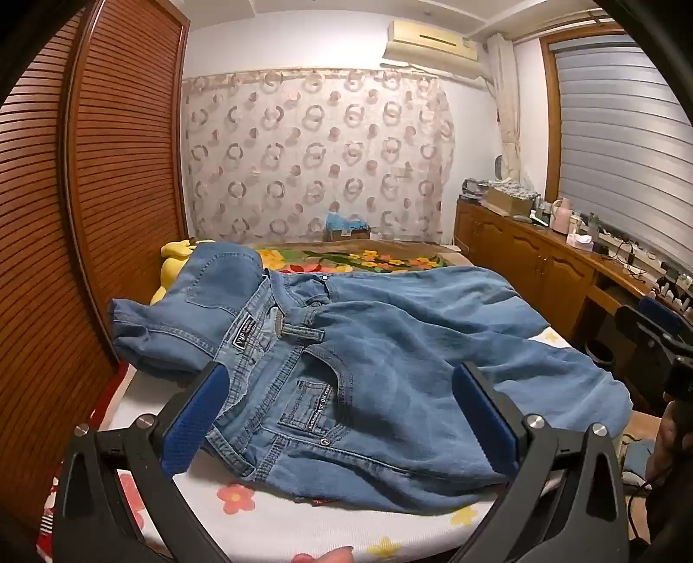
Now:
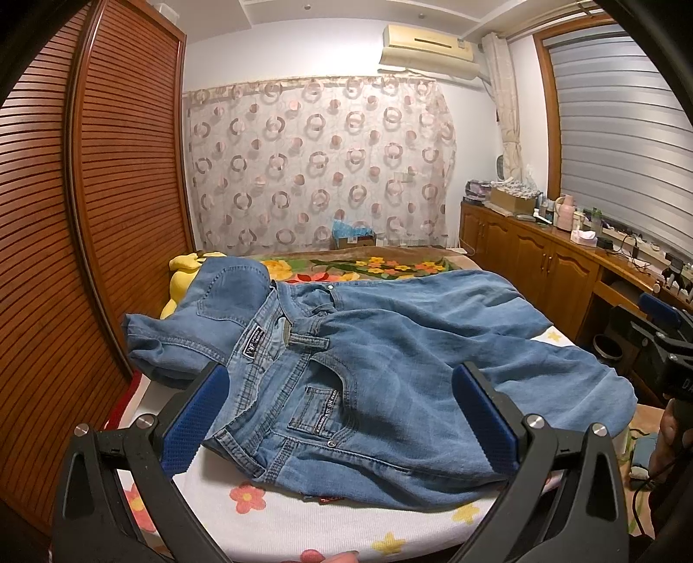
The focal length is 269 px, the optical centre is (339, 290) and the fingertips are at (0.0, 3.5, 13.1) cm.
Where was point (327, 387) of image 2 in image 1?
[320, 382]
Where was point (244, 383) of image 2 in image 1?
[233, 375]
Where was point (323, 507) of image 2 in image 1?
[316, 509]
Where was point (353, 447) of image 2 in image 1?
[347, 446]
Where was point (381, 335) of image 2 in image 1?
[377, 329]
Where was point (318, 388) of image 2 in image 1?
[311, 382]
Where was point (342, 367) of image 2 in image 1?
[337, 361]
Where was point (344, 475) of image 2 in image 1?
[338, 475]
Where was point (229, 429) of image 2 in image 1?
[217, 424]
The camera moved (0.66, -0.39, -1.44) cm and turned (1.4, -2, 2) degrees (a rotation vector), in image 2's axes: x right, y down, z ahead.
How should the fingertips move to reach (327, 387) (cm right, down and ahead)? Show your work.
Same point in image 1: (320, 382)
Lens distortion: small
Without the rotation = (320, 382) rotated by (-1.4, 2, -2) degrees = (333, 390)
Disparity in x = 333 - 327 = 6 px, too small to triangulate
Estimated depth: about 29.3 cm
Right of the camera: about -1.4 cm
Down from the camera: about 11.1 cm
From the fingertips = (right, down, depth) - fingertips = (-1.4, 11.1, 29.3) - (0.0, 3.5, 13.1) = (-1.4, 7.6, 16.2) cm
Would closing now pinch that exact spot? no
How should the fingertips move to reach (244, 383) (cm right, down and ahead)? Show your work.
Same point in image 1: (233, 375)
Lens distortion: small
Without the rotation = (233, 375) rotated by (-1.4, 2, -2) degrees = (246, 385)
Disparity in x = 246 - 244 = 2 px, too small to triangulate
Estimated depth: about 27.5 cm
Right of the camera: about -10.6 cm
Down from the camera: about 10.4 cm
From the fingertips = (right, down, depth) - fingertips = (-10.6, 10.4, 27.5) - (0.0, 3.5, 13.1) = (-10.6, 6.9, 14.4) cm
Would closing now pinch that exact spot? no
